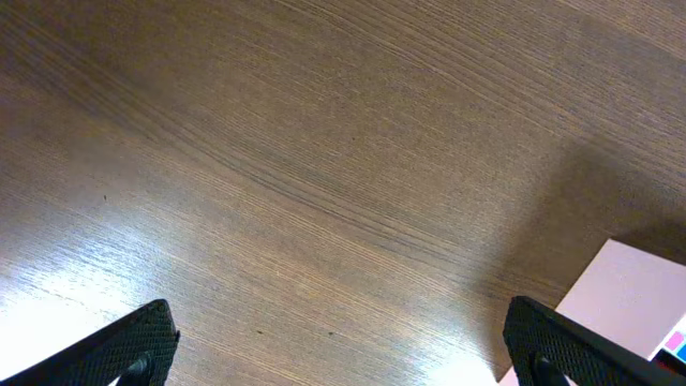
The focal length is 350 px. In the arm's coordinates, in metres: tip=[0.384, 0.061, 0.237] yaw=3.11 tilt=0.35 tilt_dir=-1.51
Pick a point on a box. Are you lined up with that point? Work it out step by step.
Box: pixel (632, 300)
Going straight down, the gripper lands at: (352, 201)
Error right in the picture ≈ 0.227 m
Error up in the picture ≈ -0.069 m
Picture right, in the arm's axes = (cos(yaw), sin(yaw)) = (cos(3.11), sin(3.11)) = (-1.000, 0.032)
Picture up, in the arm's axes = (-sin(yaw), cos(yaw)) = (-0.032, -1.000)
Move = error right * picture right + error up * picture up = 0.227 * (-1.000, 0.032) + (-0.069) * (-0.032, -1.000) = (-0.225, 0.076) m
New position = tip + move = (0.384, 0.061) + (-0.225, 0.076) = (0.159, 0.137) m
Length of the move = sqrt((-0.225)^2 + 0.076^2) = 0.237 m
Lined up (within 0.02 m)? 0.237 >= 0.02, so no
